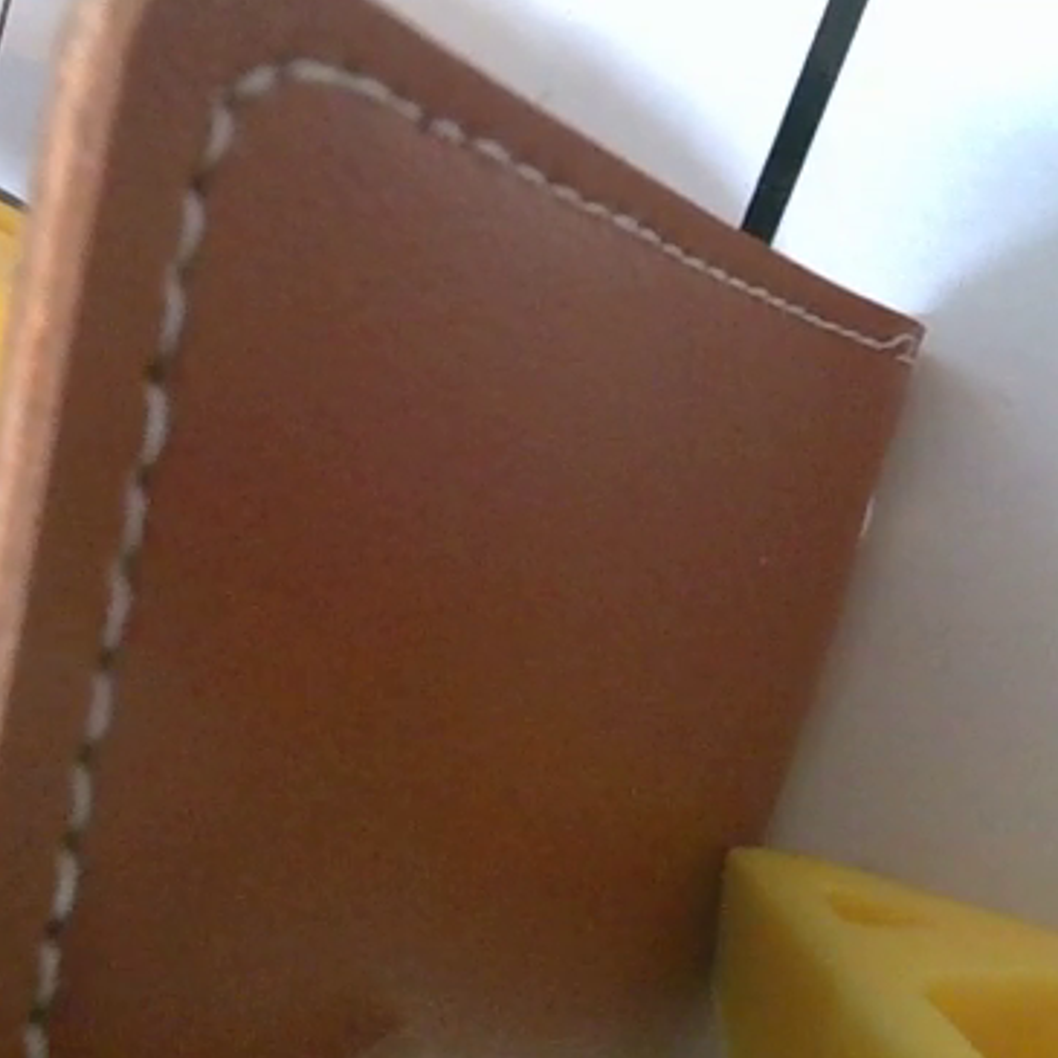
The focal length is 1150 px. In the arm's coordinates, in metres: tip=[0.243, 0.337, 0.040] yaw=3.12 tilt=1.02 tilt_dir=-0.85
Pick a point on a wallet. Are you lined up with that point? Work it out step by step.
Wallet: pixel (427, 476)
Where the gripper would land if it went straight down: (620, 886)
Error right in the image ≈ 0.033 m (as if seen from straight overhead; perspective puts the point's pixel left of the landing spot)
Error up in the image ≈ 0.027 m
Image right, in the arm's axes = (cos(yaw), sin(yaw)) = (cos(3.12), sin(3.12)) = (-1.000, 0.022)
Image up, in the arm's axes = (-sin(yaw), cos(yaw)) = (-0.022, -1.000)
Move = error right · image right + error up · image up = 0.033 · (-1.000, 0.022) + 0.027 · (-0.022, -1.000) = (-0.034, -0.026) m
Goal = tip + move = (0.243, 0.337) + (-0.034, -0.026) = (0.209, 0.311) m
Distance to move = √((-0.034)² + (-0.026)²) = 0.043 m
Lined up (within 0.02 m)? 0.043 ≥ 0.02, so no
